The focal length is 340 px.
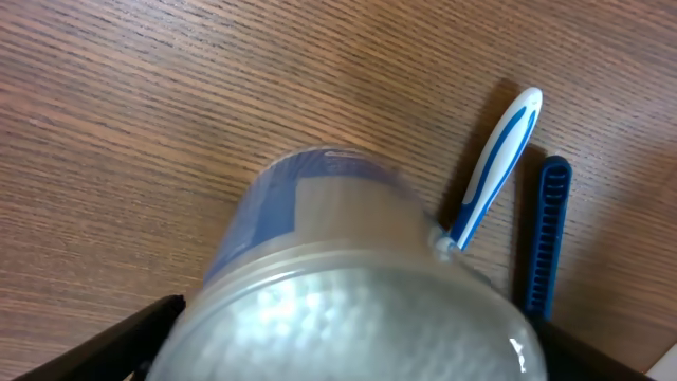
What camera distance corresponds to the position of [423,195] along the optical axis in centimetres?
14.4

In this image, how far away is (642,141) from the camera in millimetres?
144

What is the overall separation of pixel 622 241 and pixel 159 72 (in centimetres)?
21.4

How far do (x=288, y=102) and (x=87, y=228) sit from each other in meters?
0.095

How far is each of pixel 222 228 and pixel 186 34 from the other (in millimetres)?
73

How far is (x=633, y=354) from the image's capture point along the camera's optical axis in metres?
0.195

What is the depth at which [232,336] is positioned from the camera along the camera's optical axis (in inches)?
2.40

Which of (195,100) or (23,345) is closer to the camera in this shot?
(195,100)

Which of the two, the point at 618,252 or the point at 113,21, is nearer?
the point at 113,21

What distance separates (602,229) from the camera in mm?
159

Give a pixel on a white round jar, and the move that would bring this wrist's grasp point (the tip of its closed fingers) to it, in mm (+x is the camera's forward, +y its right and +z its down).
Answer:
[349, 276], offset (-35, 3, -19)

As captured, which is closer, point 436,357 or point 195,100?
point 436,357

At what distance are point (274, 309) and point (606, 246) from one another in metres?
0.174

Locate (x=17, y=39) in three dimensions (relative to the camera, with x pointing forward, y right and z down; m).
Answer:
(0.110, -0.104, -0.049)

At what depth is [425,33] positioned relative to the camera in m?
0.121

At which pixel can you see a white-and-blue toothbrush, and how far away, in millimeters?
(496, 159), 131 millimeters

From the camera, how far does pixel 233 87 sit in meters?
0.122

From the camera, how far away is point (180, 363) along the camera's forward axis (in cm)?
6.4

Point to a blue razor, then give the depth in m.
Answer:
(547, 233), 0.146 m

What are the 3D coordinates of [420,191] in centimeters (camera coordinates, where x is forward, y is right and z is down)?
(14.3, 3.4, 0.0)
